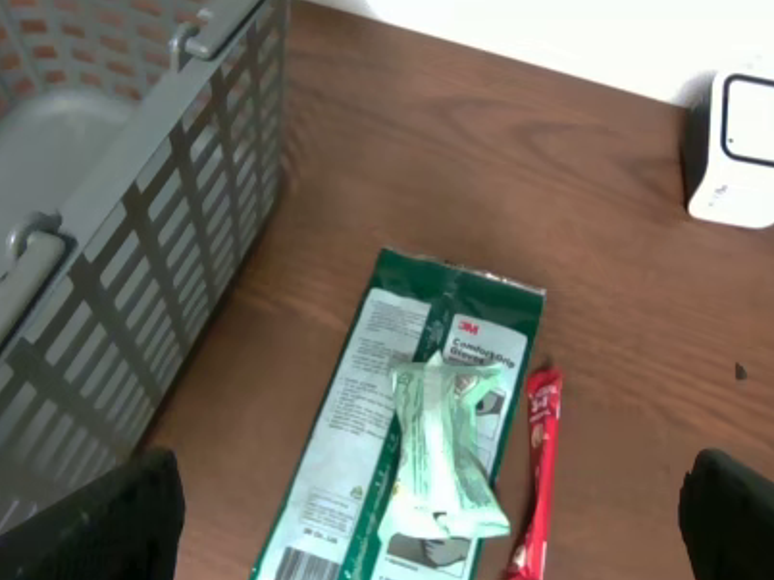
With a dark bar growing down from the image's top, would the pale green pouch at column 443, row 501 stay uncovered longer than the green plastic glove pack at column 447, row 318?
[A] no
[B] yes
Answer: B
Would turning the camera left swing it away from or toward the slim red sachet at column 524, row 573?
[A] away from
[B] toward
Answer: A
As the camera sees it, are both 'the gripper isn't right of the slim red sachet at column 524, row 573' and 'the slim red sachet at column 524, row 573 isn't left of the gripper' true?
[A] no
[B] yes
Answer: B
